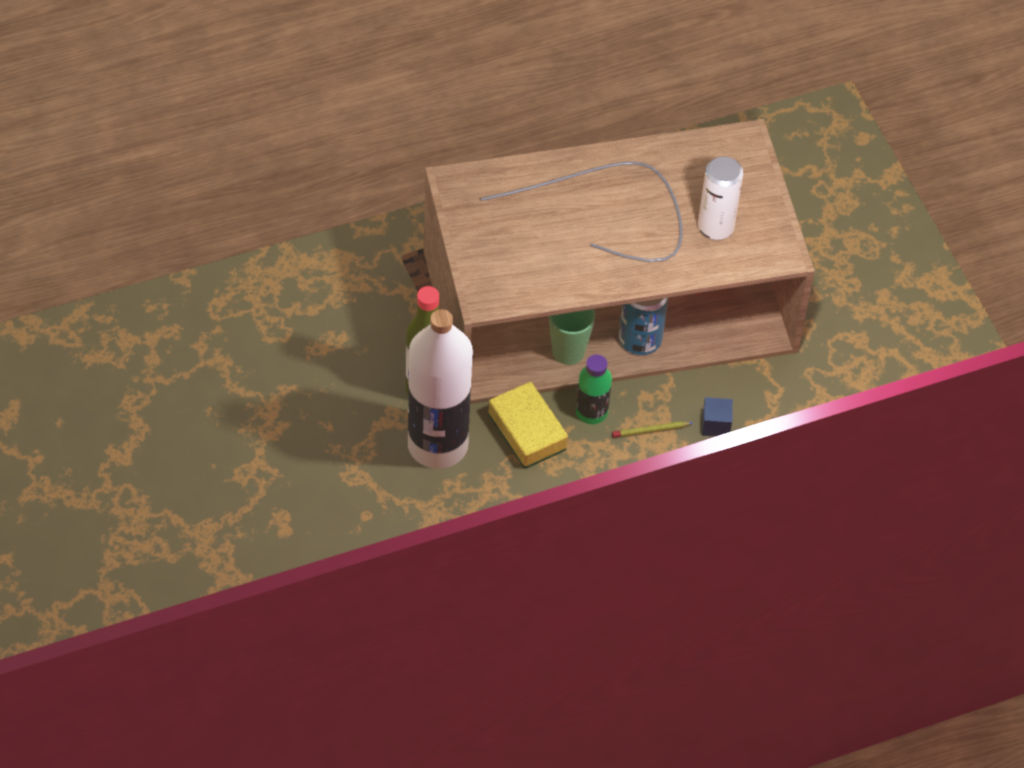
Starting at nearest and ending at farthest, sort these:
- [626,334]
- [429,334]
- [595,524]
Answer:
[595,524] < [429,334] < [626,334]

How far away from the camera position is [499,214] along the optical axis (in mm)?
4348

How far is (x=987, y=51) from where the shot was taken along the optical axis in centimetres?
563.0

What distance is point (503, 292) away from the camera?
4.27 meters

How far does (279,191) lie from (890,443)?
1.72 m

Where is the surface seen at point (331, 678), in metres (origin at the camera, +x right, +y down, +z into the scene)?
(-0.236, 0.385, 3.937)

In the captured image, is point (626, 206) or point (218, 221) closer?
point (626, 206)

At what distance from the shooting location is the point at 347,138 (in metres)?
5.46

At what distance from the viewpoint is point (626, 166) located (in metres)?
4.41

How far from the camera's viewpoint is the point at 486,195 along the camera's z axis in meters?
4.37

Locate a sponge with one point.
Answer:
(528, 425)

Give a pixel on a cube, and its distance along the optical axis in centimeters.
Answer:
[717, 416], 436.1 centimeters

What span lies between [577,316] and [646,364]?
127mm

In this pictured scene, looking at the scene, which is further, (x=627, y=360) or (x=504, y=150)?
(x=504, y=150)

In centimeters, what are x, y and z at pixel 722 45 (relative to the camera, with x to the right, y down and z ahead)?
(39.3, -63.2, 561.4)

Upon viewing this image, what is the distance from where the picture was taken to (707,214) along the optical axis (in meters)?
4.29

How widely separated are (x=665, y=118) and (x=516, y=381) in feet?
4.01

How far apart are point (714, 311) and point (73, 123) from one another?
149.6 cm

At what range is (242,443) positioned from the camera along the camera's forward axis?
435.3 cm
